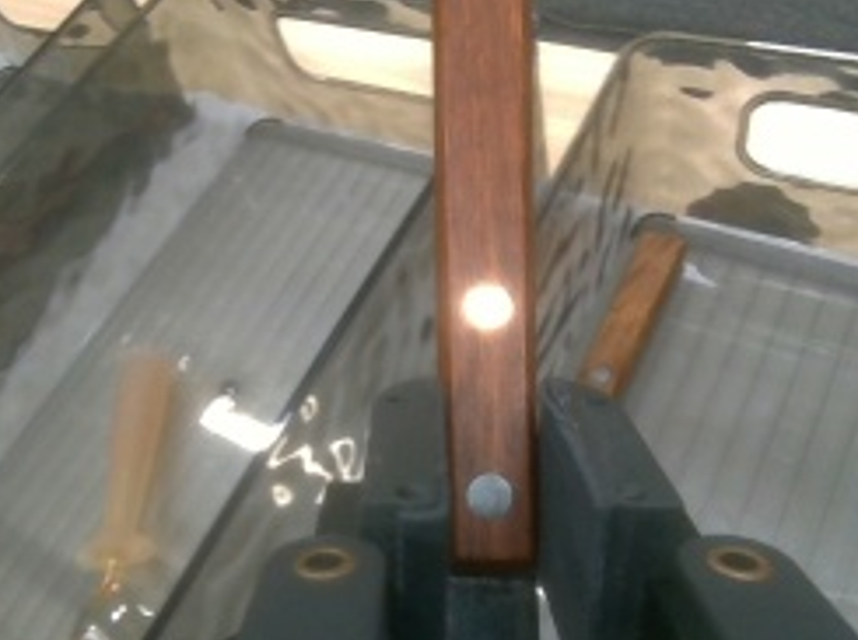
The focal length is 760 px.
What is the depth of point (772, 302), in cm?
25.5
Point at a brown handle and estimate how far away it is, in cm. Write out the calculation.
Pixel: (499, 12)
Edges: (439, 271), (530, 271)
Apparent size = 530 - 439 = 91 px
Physical size ~ 1.1 cm
Depth = focal length * physical size / apparent size = 760 * 1.1 / 91 = 9.2 cm
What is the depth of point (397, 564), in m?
0.07
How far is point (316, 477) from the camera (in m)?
0.20
